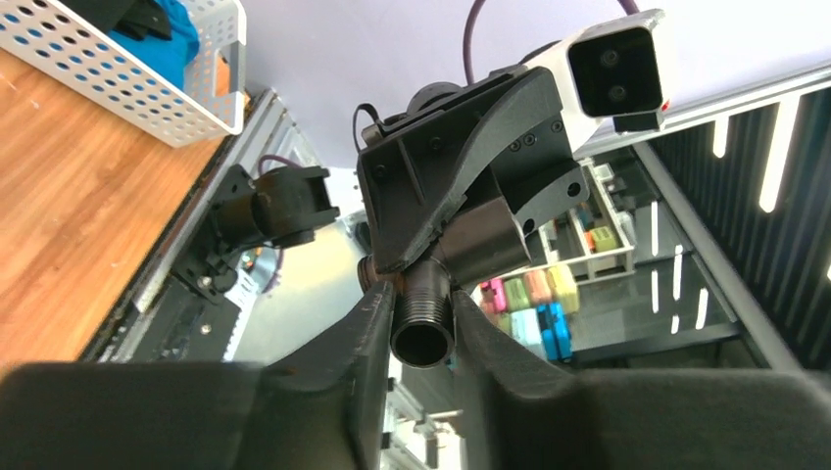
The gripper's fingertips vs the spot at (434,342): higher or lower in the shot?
higher

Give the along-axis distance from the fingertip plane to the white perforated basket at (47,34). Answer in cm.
24.8 cm

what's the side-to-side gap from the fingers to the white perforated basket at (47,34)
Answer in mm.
300 mm left

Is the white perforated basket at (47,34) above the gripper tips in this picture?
yes

